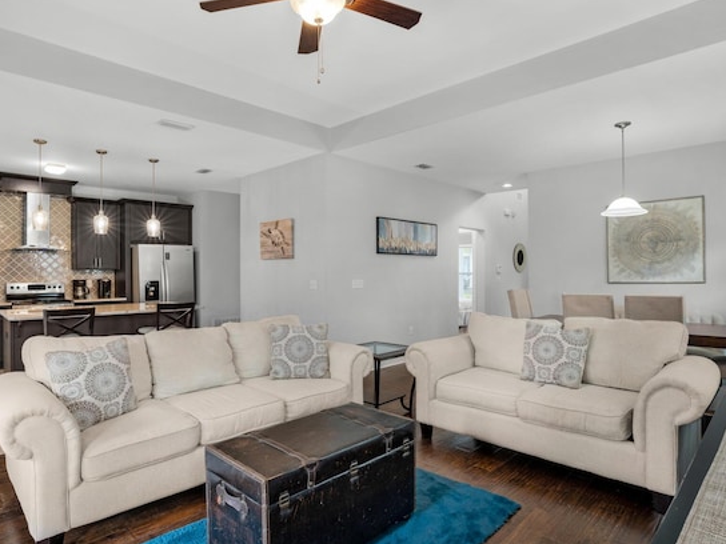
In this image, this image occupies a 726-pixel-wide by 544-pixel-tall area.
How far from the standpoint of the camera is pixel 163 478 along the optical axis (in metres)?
2.33

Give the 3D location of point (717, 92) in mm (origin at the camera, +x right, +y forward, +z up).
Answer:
(2667, 3691, 1355)

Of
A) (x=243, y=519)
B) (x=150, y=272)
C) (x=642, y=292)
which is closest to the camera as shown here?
(x=243, y=519)

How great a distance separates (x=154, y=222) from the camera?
551 centimetres

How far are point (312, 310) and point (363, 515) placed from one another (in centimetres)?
348

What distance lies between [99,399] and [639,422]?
112 inches

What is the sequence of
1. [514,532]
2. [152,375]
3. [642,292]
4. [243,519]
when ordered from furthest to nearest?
[642,292]
[152,375]
[514,532]
[243,519]

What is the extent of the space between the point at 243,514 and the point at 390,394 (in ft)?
9.73

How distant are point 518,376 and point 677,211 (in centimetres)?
336

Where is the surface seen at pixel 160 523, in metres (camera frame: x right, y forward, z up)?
(-1.01, 2.28, -1.25)

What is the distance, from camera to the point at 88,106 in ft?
12.0

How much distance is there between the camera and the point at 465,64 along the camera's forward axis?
3755mm

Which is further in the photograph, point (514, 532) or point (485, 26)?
point (485, 26)

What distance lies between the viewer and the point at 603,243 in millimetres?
5866

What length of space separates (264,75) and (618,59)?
8.54ft

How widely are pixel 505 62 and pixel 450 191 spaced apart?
3422 mm

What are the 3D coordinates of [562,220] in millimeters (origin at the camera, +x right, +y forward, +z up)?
(2567, 6208, 663)

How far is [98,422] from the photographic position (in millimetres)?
2396

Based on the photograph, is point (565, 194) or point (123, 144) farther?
point (565, 194)

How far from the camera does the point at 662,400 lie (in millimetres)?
2438

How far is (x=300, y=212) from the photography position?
553 centimetres

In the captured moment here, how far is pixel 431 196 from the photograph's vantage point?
6735 mm

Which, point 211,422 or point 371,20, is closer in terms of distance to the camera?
point 211,422
